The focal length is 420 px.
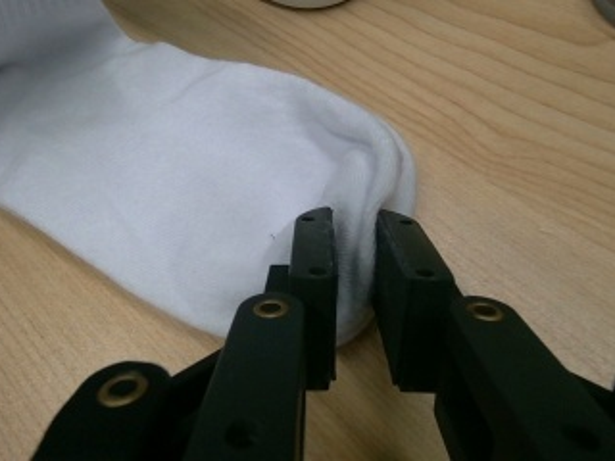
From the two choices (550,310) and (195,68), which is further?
(195,68)

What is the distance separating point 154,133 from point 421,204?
8.9cm

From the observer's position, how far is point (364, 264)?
0.311 feet

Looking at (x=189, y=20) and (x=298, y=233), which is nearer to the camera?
(x=298, y=233)

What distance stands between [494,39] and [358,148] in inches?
3.32

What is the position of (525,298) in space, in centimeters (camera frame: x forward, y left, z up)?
(11.0, -5.9, -1.8)

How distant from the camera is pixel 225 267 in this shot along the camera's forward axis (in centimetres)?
10.3

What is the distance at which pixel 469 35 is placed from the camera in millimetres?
159

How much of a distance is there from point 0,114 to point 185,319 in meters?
0.12

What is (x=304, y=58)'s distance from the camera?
16.3cm

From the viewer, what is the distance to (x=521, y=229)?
12.0 cm

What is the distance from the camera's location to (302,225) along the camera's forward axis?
9.0 centimetres

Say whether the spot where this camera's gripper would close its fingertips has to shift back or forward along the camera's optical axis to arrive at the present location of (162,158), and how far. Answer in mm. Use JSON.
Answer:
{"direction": "forward", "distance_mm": 19}

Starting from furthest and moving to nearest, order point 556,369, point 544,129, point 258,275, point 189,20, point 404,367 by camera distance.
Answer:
point 189,20, point 544,129, point 258,275, point 404,367, point 556,369

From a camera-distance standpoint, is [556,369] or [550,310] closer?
[556,369]

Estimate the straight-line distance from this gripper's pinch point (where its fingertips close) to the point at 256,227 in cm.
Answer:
2.6

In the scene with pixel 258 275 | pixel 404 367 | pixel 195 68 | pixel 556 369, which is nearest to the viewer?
pixel 556 369

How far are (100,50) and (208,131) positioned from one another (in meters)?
0.07

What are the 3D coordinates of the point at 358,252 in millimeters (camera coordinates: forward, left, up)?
(96, -12, -5)

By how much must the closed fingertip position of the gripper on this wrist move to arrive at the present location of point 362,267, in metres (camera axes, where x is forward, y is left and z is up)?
(-0.017, -0.001, -0.002)

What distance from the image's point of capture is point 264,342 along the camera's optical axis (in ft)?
0.20

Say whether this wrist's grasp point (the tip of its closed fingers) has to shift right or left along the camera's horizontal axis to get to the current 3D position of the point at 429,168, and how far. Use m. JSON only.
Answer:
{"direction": "right", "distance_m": 0.027}

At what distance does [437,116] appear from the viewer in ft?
0.47

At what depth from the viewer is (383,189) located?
0.341 feet

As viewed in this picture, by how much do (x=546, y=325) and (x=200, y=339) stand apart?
8.8 centimetres

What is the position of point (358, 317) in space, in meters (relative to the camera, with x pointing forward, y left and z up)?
(0.092, -0.011, -0.019)
